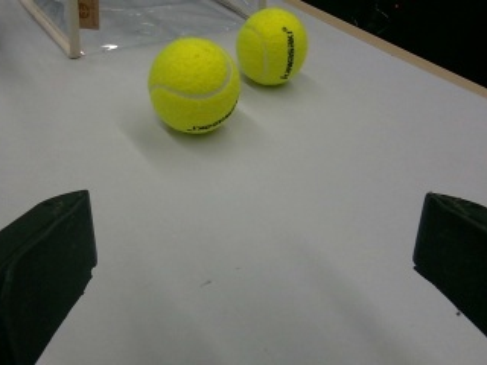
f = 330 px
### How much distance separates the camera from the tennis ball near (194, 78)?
20.9cm

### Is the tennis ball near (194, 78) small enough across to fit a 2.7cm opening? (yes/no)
no

